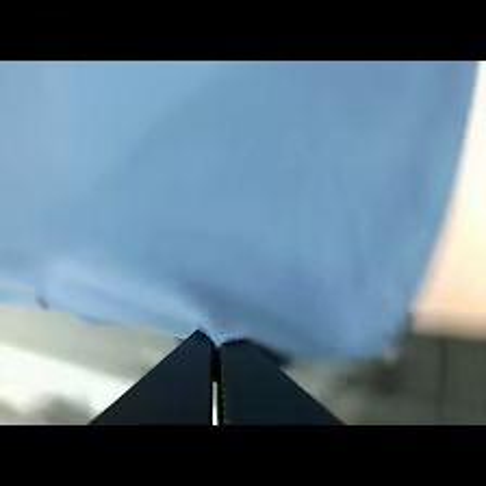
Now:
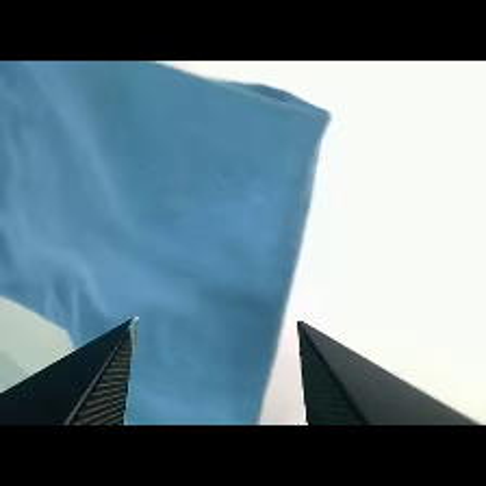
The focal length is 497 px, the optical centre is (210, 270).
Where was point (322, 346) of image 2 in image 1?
on the gripper
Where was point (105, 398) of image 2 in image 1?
on the gripper
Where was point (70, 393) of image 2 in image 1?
on the gripper
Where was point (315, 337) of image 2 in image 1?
on the gripper
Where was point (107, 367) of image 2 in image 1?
on the gripper
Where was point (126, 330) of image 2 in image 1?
on the gripper
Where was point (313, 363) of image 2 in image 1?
on the gripper
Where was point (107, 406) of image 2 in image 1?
on the gripper
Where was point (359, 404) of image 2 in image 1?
on the gripper
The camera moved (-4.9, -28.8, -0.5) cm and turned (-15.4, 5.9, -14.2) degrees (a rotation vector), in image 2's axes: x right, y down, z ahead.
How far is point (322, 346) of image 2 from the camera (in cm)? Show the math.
Match in image 1: it moves with the camera, so can't triangulate
Estimated depth ≈ 17.2 cm
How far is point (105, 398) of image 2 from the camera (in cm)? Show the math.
Match in image 1: it moves with the camera, so can't triangulate
Estimated depth ≈ 16.1 cm
